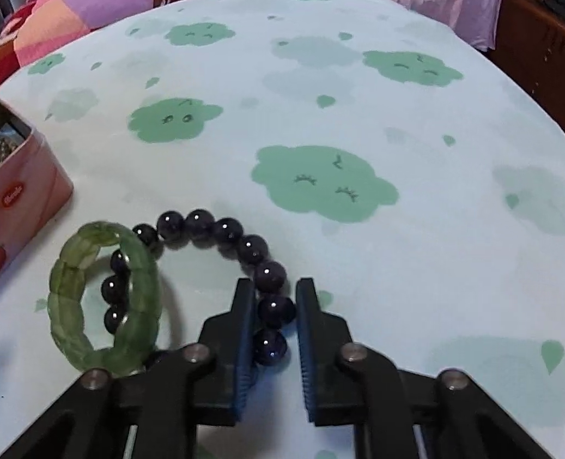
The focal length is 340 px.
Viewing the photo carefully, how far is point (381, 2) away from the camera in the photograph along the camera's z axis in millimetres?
264

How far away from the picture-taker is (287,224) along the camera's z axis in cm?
14.7

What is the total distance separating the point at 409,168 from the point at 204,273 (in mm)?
109

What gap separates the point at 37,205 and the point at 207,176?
0.100 m

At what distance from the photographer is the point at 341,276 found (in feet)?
0.429

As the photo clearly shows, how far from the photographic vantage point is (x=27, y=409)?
0.328ft

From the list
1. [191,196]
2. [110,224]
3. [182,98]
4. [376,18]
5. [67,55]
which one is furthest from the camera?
[67,55]

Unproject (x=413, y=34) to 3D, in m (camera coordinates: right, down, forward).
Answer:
(0.110, -0.158, 0.225)

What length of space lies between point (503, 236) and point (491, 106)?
10.0 centimetres

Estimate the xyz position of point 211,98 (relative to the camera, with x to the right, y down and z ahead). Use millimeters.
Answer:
(-45, -84, 200)

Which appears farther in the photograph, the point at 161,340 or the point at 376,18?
the point at 376,18

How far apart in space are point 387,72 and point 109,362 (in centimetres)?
22.4

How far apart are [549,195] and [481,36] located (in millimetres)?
1194

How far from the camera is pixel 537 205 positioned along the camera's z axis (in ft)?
0.434

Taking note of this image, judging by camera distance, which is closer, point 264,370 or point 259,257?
point 264,370

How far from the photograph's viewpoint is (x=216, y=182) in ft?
0.534

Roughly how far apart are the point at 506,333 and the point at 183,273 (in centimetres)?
13.5

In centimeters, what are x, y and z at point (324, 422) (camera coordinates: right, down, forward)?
(1.0, 4.6, 6.9)

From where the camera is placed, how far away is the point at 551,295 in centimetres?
10.7

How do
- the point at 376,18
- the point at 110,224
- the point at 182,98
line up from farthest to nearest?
1. the point at 376,18
2. the point at 182,98
3. the point at 110,224

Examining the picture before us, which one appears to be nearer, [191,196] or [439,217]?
[439,217]

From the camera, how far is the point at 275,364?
0.113m

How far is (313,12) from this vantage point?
253 millimetres
